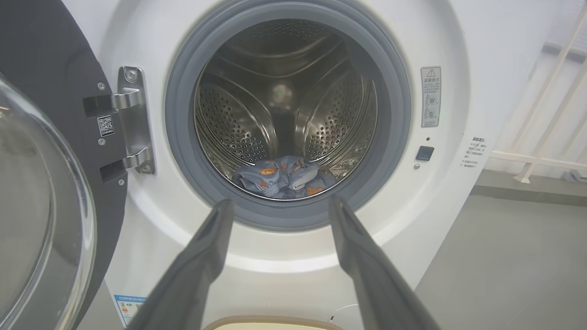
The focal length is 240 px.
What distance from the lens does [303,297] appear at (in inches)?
17.77

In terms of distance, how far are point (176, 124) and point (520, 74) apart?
1.444 ft

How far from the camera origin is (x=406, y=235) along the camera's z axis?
39.8 centimetres

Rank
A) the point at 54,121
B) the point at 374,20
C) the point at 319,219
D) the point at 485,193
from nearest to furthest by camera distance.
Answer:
the point at 54,121, the point at 374,20, the point at 319,219, the point at 485,193

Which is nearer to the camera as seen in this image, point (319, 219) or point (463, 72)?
point (463, 72)

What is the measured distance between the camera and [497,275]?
2.570ft

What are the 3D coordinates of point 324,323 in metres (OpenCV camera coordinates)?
(0.055, 0.282, 0.421)

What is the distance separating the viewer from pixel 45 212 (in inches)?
7.35

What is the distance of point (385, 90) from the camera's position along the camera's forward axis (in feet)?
1.007

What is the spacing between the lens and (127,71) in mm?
261

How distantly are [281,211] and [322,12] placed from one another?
11.75 inches

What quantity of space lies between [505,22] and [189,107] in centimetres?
38.5

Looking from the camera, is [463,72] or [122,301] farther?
[122,301]

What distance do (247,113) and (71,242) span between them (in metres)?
0.487

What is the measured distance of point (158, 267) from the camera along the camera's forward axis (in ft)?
1.279

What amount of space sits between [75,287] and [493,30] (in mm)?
474

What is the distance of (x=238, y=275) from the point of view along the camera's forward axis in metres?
0.412

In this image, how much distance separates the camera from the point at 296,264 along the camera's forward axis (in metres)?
0.425

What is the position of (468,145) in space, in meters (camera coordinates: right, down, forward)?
(0.244, -0.027, 0.330)

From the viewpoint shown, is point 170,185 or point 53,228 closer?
point 53,228

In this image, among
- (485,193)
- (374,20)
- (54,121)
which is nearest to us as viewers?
(54,121)

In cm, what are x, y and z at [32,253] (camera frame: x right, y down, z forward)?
(-22.5, 7.6, 18.8)

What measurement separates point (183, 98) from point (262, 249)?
0.275 m
